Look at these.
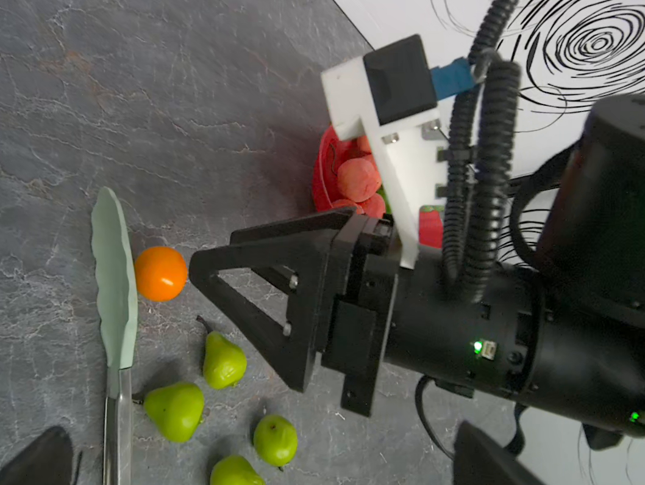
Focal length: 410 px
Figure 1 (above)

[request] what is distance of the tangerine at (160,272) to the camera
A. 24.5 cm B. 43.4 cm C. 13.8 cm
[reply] A. 24.5 cm
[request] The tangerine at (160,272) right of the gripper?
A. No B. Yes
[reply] A. No
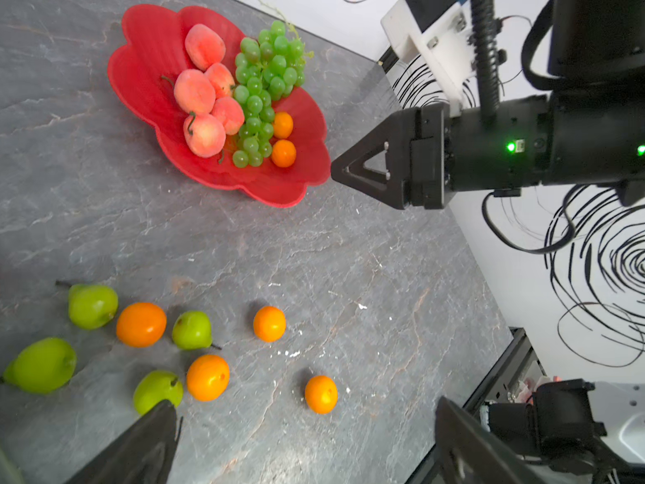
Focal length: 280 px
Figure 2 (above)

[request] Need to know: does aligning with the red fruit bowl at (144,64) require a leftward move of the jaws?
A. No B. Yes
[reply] B. Yes
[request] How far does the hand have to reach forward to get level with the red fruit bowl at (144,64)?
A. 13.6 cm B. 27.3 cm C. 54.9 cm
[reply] B. 27.3 cm
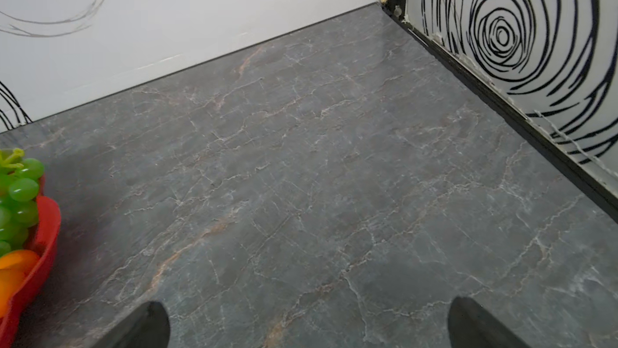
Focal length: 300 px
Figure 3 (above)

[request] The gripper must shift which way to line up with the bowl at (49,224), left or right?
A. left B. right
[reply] A. left
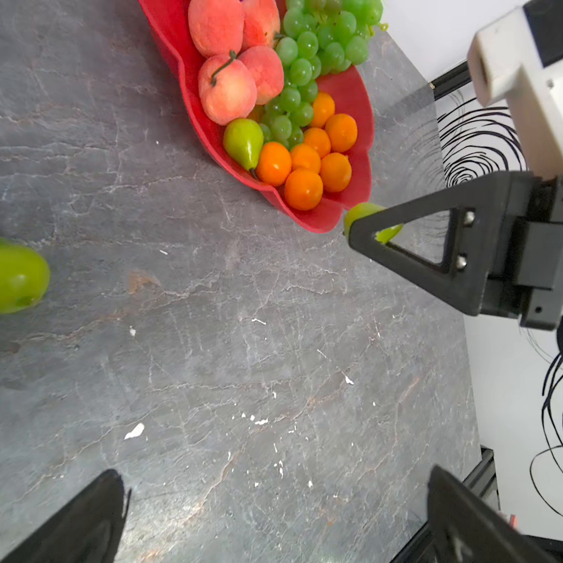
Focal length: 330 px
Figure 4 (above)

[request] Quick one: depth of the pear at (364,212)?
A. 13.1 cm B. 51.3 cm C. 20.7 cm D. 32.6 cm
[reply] C. 20.7 cm
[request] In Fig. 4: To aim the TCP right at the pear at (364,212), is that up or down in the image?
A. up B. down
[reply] A. up
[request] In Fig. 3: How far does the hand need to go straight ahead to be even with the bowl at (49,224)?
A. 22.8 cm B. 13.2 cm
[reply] B. 13.2 cm
